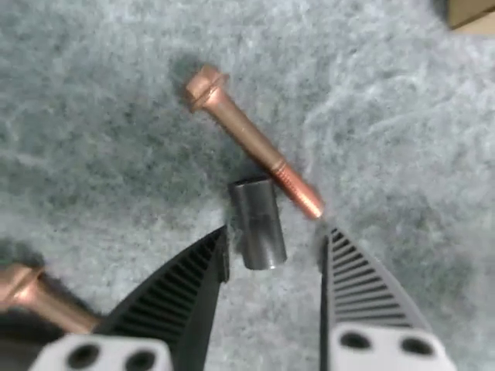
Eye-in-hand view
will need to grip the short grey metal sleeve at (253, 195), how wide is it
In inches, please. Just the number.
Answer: 0.6
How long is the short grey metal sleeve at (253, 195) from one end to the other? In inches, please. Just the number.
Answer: 1.4
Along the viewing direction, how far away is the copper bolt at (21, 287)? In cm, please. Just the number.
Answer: 12.5
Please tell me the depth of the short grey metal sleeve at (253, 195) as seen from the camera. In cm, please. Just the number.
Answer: 13.3
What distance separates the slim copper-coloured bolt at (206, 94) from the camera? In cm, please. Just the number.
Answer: 12.9
